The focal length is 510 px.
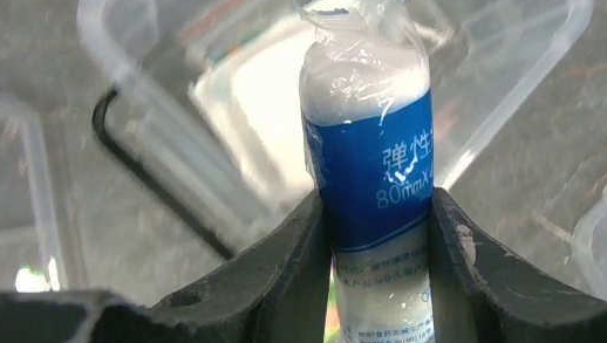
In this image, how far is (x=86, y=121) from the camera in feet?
1.032

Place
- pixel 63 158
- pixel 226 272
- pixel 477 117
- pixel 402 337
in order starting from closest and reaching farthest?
pixel 226 272, pixel 402 337, pixel 477 117, pixel 63 158

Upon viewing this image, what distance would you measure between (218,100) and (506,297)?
0.234 m

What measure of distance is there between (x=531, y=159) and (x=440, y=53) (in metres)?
0.115

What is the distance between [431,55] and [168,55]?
0.588 feet

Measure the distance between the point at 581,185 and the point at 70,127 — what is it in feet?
1.223

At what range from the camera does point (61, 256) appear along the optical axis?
1.024 ft

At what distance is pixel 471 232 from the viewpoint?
10.2 cm

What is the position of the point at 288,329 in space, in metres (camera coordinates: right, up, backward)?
(-0.002, -0.024, -0.082)

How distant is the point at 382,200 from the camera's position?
12.4 cm

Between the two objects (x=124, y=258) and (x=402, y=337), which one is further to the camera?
(x=124, y=258)

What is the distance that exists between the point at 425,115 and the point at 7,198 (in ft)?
0.872

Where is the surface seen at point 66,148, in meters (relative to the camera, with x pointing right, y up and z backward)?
(-0.133, 0.014, -0.312)

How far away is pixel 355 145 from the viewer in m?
0.119

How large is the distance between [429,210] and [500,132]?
276 millimetres

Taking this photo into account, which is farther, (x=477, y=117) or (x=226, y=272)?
(x=477, y=117)

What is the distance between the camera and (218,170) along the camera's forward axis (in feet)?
0.699

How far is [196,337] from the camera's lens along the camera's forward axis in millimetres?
46

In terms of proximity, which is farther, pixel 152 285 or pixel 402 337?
pixel 152 285

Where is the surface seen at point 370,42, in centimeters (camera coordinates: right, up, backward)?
(1.6, 3.1, -12.1)

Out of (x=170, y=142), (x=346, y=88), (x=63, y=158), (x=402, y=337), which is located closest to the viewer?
(x=346, y=88)

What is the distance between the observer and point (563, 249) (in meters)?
0.388

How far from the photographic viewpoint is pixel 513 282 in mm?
76
